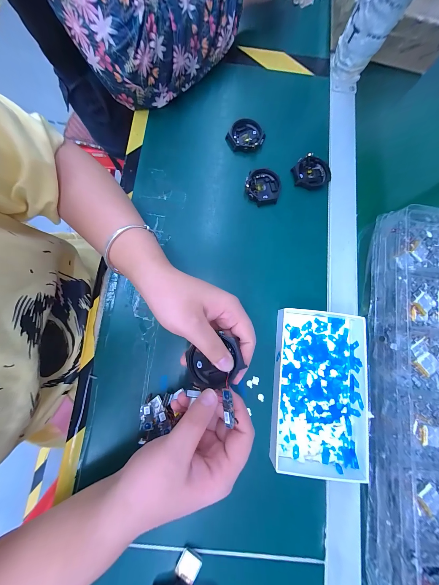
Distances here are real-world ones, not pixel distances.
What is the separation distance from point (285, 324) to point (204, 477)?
0.179m

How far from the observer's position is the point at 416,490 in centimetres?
22.6

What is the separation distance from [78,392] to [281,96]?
1.760 feet

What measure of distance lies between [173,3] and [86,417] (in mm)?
519

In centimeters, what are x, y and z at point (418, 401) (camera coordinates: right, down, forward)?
(22.4, 12.4, 24.5)

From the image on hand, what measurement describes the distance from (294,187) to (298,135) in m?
0.156

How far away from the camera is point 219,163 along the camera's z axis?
0.311 m

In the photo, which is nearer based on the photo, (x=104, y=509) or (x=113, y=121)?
(x=104, y=509)

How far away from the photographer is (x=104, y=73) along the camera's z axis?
0.265 meters

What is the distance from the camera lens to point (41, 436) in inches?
12.57

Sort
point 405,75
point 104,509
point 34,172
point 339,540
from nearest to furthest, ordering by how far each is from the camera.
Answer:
1. point 104,509
2. point 34,172
3. point 339,540
4. point 405,75

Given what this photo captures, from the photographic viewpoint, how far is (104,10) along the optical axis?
0.719ft

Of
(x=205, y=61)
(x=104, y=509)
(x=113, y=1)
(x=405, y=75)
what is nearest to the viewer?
(x=104, y=509)

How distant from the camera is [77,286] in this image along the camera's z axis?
30.7cm

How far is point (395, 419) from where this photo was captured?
24.9 cm

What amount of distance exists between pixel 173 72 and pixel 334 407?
1.598 feet

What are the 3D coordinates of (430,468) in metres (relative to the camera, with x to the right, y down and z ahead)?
(0.221, 0.186, 0.229)

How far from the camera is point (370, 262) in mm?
299

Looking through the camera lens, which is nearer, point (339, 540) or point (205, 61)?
point (339, 540)

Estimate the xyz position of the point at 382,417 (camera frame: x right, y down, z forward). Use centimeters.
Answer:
(19.1, 14.8, 25.5)

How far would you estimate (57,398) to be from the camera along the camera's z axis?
29.0 cm

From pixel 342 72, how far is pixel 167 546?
682 mm
